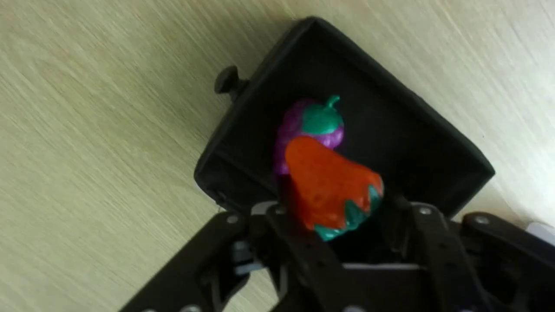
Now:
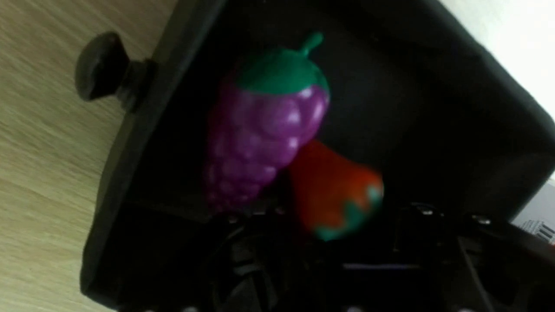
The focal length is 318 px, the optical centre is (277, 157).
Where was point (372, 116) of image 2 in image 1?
[377, 136]
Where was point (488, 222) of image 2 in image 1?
on the gripper
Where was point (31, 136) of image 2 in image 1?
[183, 111]
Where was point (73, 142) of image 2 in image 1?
[201, 118]
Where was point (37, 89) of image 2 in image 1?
[193, 88]
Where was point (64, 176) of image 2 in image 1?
[191, 135]
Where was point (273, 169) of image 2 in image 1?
moved
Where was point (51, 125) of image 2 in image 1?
[193, 107]
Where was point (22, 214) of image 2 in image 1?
[166, 152]
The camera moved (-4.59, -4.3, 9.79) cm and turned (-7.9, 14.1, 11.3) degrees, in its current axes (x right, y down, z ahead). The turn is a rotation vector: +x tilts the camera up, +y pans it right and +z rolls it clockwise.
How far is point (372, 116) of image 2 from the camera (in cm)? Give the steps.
In image 1: (377, 136)
Lens distortion: small
Without the rotation = (377, 136) rotated by (7.9, -14.1, -11.3) degrees = (287, 82)
Shift in x = 287 - 372 = -85 px
Pixels from centre = 287 - 277 = 10 px
Depth = (focal length · move right - pixels from centre · move ahead) / shift = (318 · (-4.59) - 10 · 9.79) / (-85) = (-1459.62 - 97.9) / (-85) = -1557.52 / (-85) = 18.3 cm
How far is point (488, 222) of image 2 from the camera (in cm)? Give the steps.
In image 1: it moves with the camera, so can't triangulate
Depth ≈ 11.7 cm
